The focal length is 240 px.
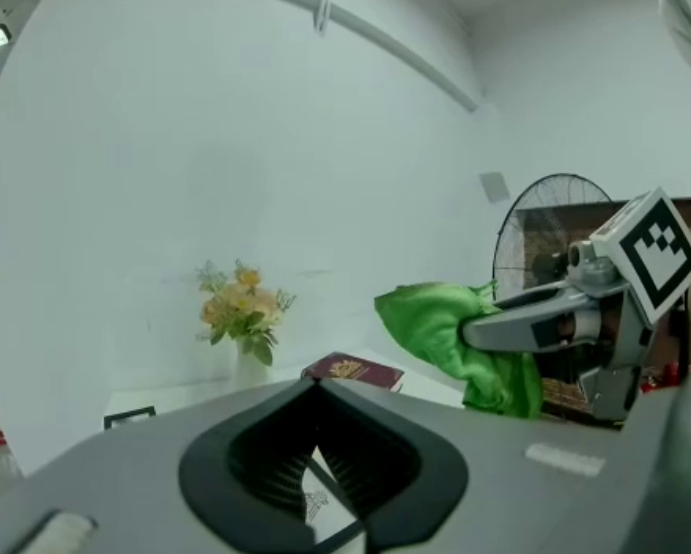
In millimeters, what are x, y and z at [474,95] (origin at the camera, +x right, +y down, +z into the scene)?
(938, -1238, 1333)

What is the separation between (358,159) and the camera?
31.10 inches

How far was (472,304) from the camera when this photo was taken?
19.3 centimetres

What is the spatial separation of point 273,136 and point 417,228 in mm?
682

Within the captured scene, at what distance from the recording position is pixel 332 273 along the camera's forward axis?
75.0 centimetres

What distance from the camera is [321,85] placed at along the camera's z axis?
2.244 ft

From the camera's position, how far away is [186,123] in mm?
457

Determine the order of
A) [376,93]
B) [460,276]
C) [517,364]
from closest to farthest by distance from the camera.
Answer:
[517,364]
[376,93]
[460,276]

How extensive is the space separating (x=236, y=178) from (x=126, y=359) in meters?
0.541

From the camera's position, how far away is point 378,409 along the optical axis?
0.080 metres

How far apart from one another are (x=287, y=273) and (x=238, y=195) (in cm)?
25.1

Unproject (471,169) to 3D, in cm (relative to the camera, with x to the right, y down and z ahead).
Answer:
(79.7, -65.7, 134.5)

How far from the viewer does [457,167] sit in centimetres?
122.8

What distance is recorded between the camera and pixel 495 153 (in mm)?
1430

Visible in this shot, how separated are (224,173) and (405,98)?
0.925 meters

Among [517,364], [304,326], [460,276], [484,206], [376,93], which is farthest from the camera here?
[484,206]

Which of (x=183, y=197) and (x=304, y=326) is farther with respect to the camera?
(x=304, y=326)

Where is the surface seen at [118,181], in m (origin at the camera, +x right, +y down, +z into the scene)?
(-0.518, -0.223, 0.379)

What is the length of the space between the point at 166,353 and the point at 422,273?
978 millimetres

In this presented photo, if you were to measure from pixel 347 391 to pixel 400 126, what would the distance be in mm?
1110

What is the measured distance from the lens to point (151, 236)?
0.441 m

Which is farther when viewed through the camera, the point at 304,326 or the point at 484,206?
the point at 484,206
